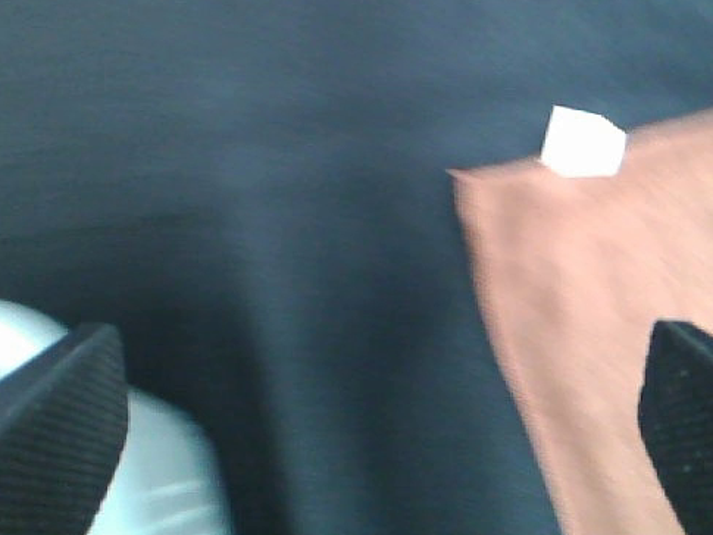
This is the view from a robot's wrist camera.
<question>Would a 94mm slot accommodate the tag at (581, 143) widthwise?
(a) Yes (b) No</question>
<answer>a</answer>
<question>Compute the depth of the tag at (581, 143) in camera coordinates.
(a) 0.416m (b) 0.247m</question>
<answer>a</answer>
